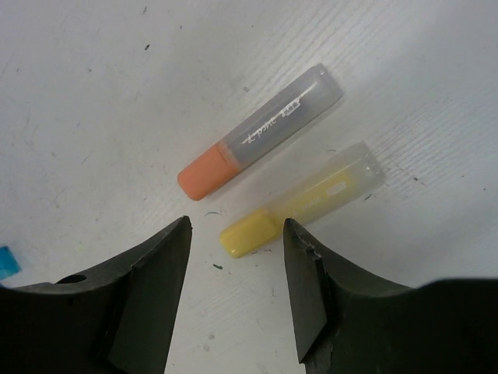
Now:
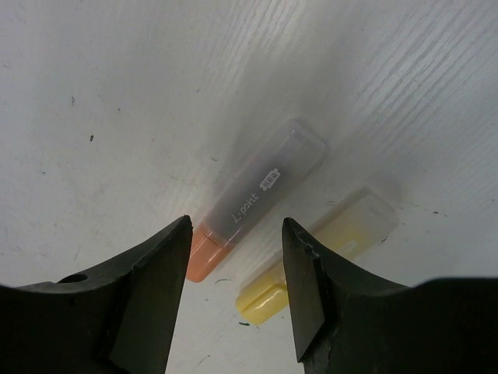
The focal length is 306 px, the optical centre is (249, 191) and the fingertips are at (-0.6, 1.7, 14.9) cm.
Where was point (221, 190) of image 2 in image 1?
[243, 118]
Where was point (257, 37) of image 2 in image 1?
out of view
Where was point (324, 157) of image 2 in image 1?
[336, 106]
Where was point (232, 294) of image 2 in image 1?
[217, 229]
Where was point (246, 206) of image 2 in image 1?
[263, 128]
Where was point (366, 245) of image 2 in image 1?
[353, 195]
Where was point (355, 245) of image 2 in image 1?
[344, 187]
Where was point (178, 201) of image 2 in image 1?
[201, 122]
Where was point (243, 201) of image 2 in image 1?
[262, 124]
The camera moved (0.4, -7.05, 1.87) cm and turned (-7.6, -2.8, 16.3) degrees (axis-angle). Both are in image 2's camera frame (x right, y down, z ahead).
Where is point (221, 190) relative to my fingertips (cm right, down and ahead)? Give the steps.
In image 1: (243, 118)
Lens distortion: small
Corrected for the turn = (243, 118) rotated by (7.6, 2.8, -16.3) degrees = (231, 77)
Shift in y = 77 − 190 = -113 px
Pixels from centre = 77 − 191 = -114 px
Depth = (focal length × move down − pixels from centre × move ahead) ÷ shift = (306 × (-7.05) − (-114) × 1.87) ÷ (-113) = (-2157.3 − (-213.18)) ÷ (-113) = -1944.12 ÷ (-113) = 17.2 cm
Right of the camera = (x − centre x) × depth ÷ focal length = (221 − 249) × 17.2 ÷ 306 = -1.6 cm
Down from the camera = (y − centre y) × depth ÷ focal length = (190 − 191) × 17.2 ÷ 306 = -0.1 cm
Offset = (right, down, depth) − fingertips = (-1.6, -0.1, 17.2) − (-0.6, 1.7, 14.9) = (-1.0, -1.8, 2.3) cm
Between the fingers? no
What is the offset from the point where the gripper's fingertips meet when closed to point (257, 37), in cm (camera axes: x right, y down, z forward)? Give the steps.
In image 1: out of view, so can't triangulate
Depth by eye ≈ 13.1 cm
Right of the camera = (x − centre x) × depth ÷ focal length = (257 − 249) × 13.1 ÷ 306 = 0.3 cm
Down from the camera = (y − centre y) × depth ÷ focal length = (37 − 191) × 13.1 ÷ 306 = -6.6 cm
Offset = (right, down, depth) − fingertips = (0.3, -6.6, 13.1) − (-0.6, 1.7, 14.9) = (0.9, -8.3, -1.8) cm
Between the fingers? no
